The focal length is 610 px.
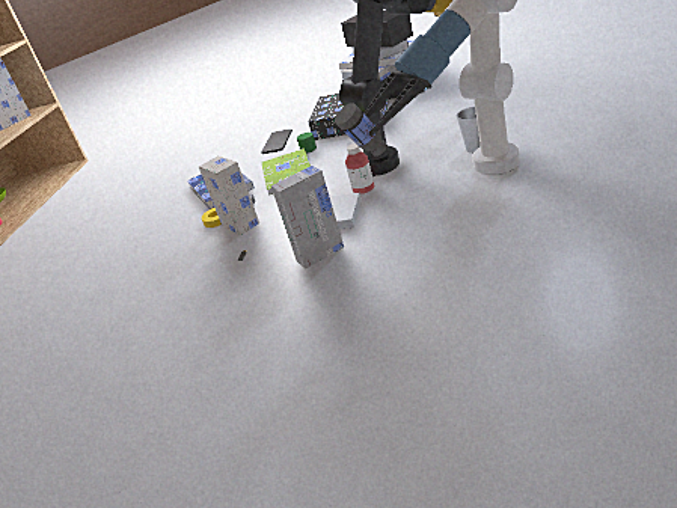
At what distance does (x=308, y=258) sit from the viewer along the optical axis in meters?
1.228

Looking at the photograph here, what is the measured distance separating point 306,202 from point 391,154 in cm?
39.8

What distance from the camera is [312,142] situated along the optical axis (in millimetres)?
1708

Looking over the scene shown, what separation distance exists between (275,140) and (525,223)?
90.2cm

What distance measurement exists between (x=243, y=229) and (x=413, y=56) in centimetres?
60.8

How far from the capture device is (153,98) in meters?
2.658

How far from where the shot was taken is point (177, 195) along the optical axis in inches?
67.08

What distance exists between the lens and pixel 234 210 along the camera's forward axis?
54.51 inches

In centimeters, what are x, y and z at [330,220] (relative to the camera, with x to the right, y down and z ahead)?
(-1.6, -6.8, 122.2)

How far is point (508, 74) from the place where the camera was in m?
1.266

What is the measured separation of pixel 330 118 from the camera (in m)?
1.733

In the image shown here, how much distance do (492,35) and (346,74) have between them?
782 mm

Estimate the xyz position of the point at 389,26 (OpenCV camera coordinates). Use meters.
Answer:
(0.151, -0.680, 1.797)

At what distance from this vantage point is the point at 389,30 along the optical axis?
1801mm

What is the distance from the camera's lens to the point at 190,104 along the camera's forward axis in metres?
2.424

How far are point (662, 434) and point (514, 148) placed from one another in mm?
752

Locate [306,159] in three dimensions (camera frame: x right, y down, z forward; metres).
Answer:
(-0.088, -0.260, 1.640)
